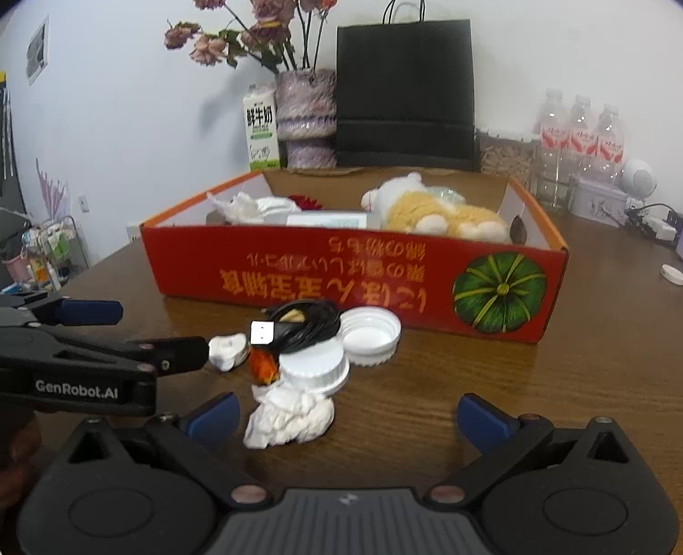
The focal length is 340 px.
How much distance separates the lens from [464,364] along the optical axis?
0.194m

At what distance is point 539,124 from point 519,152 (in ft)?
0.420

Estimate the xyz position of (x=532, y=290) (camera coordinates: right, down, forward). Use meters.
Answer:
(0.117, 0.006, 0.184)

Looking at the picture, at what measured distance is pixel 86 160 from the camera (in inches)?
44.33

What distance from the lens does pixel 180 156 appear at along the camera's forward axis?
931mm

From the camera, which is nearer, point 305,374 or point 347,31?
point 305,374

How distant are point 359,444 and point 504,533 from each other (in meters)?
0.121

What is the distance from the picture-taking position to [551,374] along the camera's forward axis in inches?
6.99

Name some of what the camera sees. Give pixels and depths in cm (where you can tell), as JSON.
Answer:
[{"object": "coiled USB cable", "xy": [304, 326]}, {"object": "plush toy", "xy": [436, 212], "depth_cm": 23.9}, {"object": "bench", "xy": [599, 374], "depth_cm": 17.1}]

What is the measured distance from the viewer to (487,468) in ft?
0.195

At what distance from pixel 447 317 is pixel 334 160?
560 millimetres

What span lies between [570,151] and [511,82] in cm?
18.2

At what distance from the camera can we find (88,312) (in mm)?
195

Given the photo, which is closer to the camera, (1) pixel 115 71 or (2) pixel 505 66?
(2) pixel 505 66

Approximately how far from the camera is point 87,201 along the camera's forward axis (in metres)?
1.248

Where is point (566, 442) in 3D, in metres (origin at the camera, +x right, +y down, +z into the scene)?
(0.061, 0.042, 0.068)

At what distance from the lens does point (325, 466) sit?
140 millimetres

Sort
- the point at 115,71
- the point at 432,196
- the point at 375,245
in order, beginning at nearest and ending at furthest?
the point at 375,245 < the point at 432,196 < the point at 115,71
